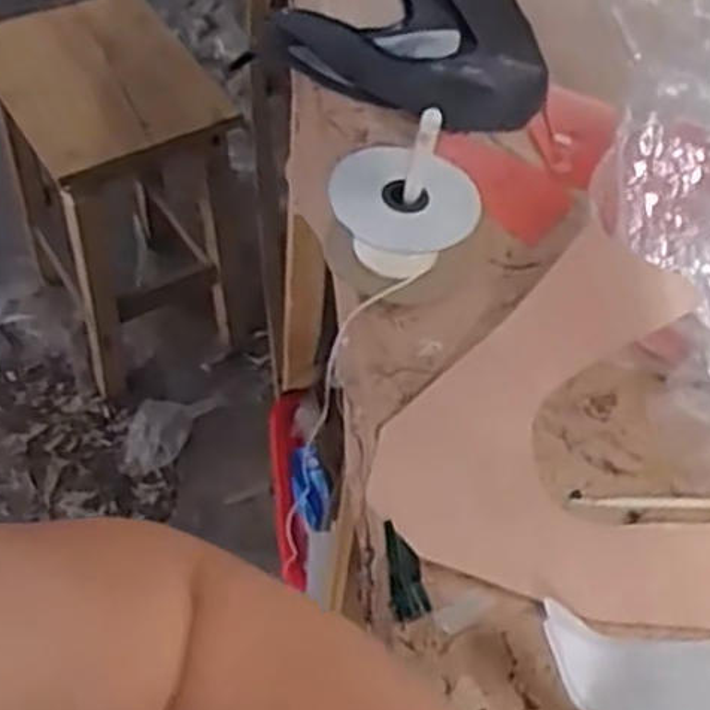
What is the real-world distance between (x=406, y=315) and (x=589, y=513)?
0.546 feet

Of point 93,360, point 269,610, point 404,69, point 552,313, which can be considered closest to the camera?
point 269,610

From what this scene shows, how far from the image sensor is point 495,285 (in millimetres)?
632

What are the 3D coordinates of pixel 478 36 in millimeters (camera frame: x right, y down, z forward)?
(97, -250, 779)

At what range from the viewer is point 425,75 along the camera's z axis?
2.422 ft

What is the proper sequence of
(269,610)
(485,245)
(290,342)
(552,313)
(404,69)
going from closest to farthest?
(269,610) < (552,313) < (485,245) < (404,69) < (290,342)

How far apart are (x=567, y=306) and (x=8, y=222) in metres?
1.252

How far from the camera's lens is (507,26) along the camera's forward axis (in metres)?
0.785

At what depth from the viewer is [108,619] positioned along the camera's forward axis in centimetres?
34.8

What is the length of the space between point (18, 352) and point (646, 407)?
1103mm

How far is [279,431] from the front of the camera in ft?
3.787

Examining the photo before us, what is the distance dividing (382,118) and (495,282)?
0.160 metres

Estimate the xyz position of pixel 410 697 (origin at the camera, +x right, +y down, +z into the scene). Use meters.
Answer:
(0.022, 0.134, 0.382)

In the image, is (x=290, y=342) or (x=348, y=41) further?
(x=290, y=342)

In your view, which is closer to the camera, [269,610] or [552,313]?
[269,610]

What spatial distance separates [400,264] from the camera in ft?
2.045

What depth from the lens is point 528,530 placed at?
51.9 cm

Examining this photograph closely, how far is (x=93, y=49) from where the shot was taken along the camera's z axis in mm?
1206

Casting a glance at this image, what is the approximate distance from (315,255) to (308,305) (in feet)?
0.240

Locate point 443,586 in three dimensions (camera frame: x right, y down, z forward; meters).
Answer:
(0.045, 0.118, 0.498)

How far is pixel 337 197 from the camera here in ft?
1.949

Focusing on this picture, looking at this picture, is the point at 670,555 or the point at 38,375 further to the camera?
the point at 38,375

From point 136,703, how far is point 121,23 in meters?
1.088
